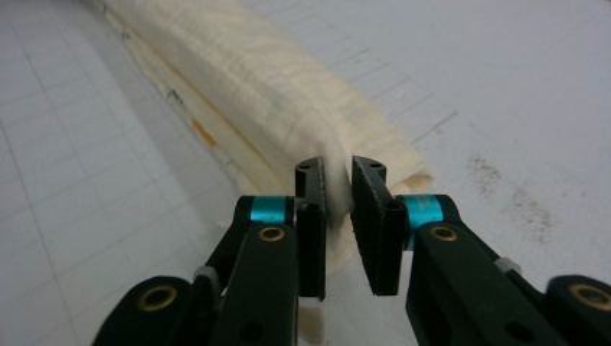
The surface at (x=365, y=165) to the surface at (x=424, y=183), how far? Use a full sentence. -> Going straight from the surface at (x=365, y=165) to the surface at (x=424, y=183) covers 0.067 meters.
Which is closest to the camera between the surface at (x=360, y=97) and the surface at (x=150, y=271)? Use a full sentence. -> Depth-wise, of the surface at (x=360, y=97) and the surface at (x=150, y=271), the nearer is the surface at (x=150, y=271).
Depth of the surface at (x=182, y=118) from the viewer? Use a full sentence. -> Relative to the camera, the surface at (x=182, y=118) sits at a depth of 0.174 meters.
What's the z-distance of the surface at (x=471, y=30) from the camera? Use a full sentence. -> The camera depth at the surface at (x=471, y=30) is 0.253 meters.
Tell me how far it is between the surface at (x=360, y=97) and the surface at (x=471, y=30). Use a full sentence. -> The surface at (x=360, y=97) and the surface at (x=471, y=30) are 0.156 meters apart.
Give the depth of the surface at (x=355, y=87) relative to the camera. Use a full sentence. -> From the lens, the surface at (x=355, y=87) is about 0.200 meters away.
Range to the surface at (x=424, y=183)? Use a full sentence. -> The distance between the lens and the surface at (x=424, y=183) is 0.150 meters.
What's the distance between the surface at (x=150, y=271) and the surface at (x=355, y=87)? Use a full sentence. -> distance from the surface at (x=150, y=271) to the surface at (x=355, y=87) is roughly 0.152 meters
